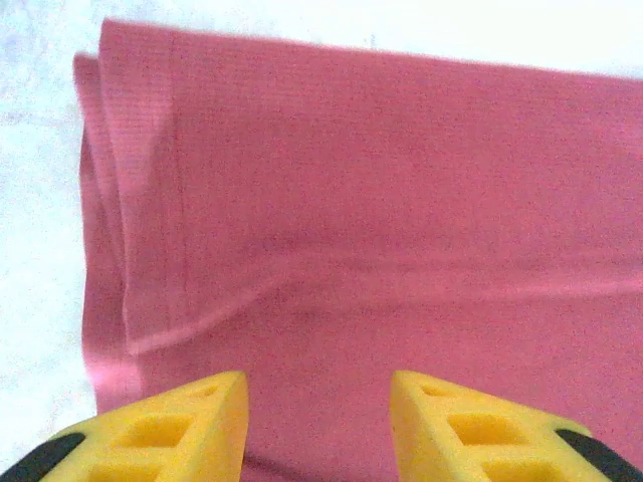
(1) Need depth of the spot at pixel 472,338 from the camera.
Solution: 5.6 inches.
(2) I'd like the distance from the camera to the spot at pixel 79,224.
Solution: 4.7 inches.
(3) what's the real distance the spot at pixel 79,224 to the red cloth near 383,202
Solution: 3.7 inches.
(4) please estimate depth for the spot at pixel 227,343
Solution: 5.3 inches.
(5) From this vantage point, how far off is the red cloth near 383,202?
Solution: 5.0 inches.
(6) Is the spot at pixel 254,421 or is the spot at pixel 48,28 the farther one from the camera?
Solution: The spot at pixel 254,421.
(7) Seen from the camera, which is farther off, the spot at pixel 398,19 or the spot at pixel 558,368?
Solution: The spot at pixel 558,368.
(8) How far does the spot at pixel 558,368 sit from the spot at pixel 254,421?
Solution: 4.6 inches.
